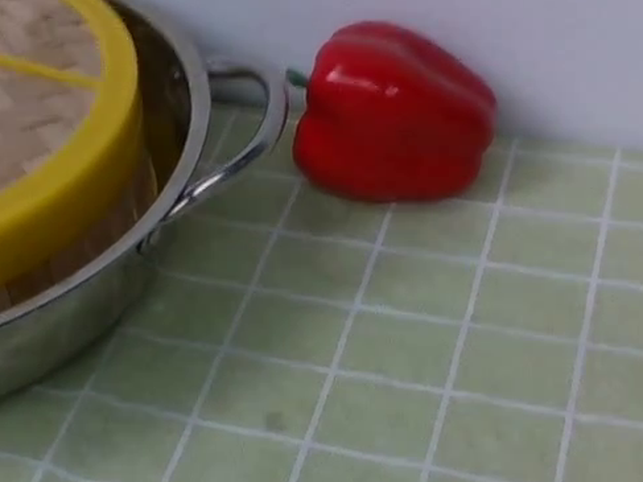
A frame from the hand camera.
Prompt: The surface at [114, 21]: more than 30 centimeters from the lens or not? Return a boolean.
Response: true

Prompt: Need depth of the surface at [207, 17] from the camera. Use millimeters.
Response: 611 millimeters

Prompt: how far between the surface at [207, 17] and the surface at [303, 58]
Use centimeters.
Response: 5.2 centimeters

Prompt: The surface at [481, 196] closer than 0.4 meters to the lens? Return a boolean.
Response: false

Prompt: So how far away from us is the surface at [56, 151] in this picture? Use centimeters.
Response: 46.3 centimeters

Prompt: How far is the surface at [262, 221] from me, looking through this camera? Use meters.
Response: 0.569 meters

